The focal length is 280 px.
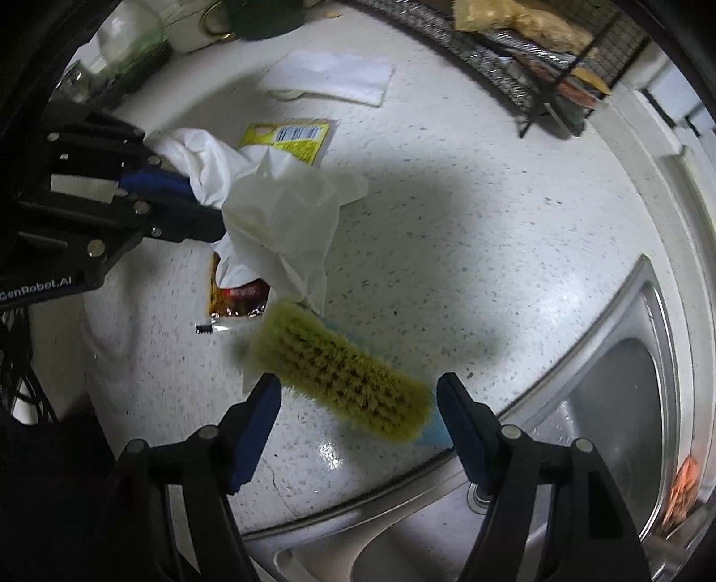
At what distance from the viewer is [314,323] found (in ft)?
0.393

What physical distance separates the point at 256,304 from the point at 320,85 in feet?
0.570

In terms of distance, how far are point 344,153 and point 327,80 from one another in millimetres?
87

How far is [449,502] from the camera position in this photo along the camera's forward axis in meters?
0.113

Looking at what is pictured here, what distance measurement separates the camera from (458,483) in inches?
4.51

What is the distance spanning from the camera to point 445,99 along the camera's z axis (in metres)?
0.158

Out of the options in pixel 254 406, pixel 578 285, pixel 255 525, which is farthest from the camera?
pixel 578 285

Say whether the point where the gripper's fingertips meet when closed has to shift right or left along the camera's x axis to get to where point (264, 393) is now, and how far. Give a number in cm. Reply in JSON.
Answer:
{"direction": "left", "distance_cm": 3.7}

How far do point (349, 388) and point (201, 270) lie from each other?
0.107 metres

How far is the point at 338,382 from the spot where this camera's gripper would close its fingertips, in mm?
19

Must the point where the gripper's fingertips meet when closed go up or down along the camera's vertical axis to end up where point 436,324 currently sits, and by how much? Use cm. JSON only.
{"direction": "up", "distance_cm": 2.6}

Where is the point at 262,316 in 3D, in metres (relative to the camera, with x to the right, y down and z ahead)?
(-0.049, 0.007, 0.131)

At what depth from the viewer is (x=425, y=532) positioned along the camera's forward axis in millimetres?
111

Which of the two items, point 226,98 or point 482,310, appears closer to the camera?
point 482,310

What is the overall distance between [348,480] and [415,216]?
145 millimetres

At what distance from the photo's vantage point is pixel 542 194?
14.4cm

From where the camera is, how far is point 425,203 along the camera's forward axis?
0.142 metres

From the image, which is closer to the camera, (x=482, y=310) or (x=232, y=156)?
(x=232, y=156)

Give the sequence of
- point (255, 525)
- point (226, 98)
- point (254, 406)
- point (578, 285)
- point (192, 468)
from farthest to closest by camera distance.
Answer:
point (226, 98), point (578, 285), point (255, 525), point (254, 406), point (192, 468)

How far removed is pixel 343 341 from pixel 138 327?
138mm

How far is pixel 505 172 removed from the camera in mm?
146

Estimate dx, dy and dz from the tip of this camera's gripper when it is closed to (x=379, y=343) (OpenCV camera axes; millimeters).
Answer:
(8, -17, 0)

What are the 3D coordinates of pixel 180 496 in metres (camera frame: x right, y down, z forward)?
(-0.118, 0.127, 0.114)

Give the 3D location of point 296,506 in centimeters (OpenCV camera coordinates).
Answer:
(-3.5, 11.1, 11.5)

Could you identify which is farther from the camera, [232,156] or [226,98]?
[226,98]

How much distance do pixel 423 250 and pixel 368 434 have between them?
0.098m

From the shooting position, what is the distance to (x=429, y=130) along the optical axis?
152 millimetres
